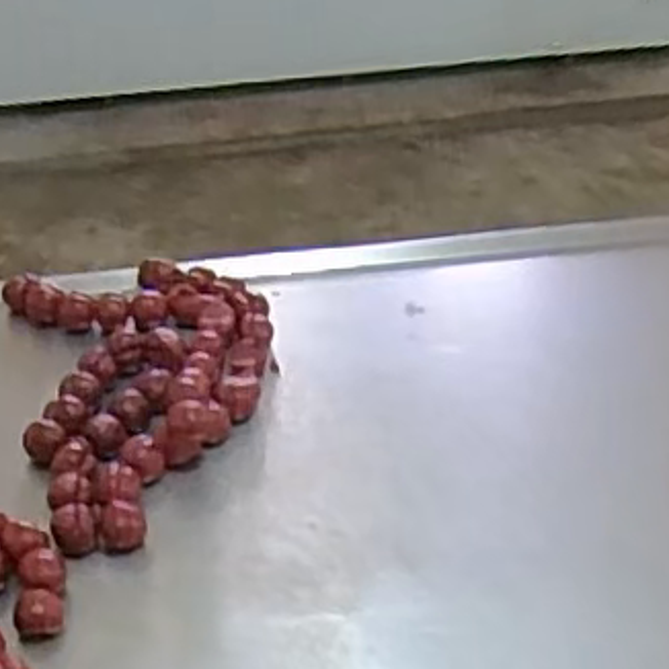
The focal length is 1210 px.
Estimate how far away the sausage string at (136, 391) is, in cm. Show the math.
Edges: (142, 262), (140, 546)
True span ≈ 23.7 cm
Span in the image = √((142 - 140)² + (546 - 262)²) = 284 px
Distance = focal length · true span / span in the image = 1210 · 23.7 / 284 = 101.0 cm
